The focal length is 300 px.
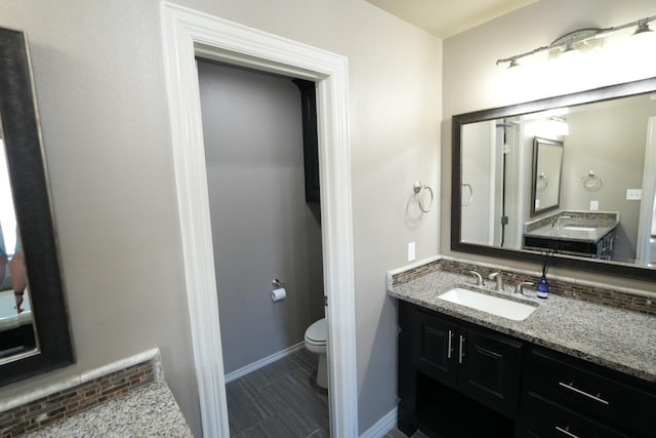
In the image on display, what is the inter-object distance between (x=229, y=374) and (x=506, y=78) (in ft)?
9.64

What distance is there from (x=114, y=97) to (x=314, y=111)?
5.50 ft

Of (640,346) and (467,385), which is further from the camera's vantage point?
(467,385)

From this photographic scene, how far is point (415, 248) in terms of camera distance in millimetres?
2076

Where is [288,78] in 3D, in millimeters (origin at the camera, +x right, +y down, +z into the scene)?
(-339, -1208, 2609)

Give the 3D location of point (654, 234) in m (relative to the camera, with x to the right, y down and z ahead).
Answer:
(1.55, 0.07, 1.44)

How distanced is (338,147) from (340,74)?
14.3 inches

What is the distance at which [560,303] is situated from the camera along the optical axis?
1.64 m

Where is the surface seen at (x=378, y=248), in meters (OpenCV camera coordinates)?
(0.31, 0.18, 1.83)

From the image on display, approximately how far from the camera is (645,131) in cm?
144

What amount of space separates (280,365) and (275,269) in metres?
0.87

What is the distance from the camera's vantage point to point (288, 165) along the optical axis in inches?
107

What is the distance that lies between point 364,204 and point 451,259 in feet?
3.03

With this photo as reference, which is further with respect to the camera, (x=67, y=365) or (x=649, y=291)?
(x=649, y=291)

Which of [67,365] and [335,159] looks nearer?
[67,365]

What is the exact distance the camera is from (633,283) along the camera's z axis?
1502 mm

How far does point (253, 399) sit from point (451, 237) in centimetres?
192

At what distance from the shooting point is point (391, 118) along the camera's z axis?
1813 mm

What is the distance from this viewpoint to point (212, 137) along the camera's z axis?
2.30 metres

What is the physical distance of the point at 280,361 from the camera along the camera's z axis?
2.78m

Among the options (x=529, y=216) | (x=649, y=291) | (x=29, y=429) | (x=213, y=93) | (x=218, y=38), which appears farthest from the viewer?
(x=213, y=93)

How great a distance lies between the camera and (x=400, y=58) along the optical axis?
5.99ft

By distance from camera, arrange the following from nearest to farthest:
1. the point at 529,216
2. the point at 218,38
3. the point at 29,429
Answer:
the point at 29,429 → the point at 218,38 → the point at 529,216
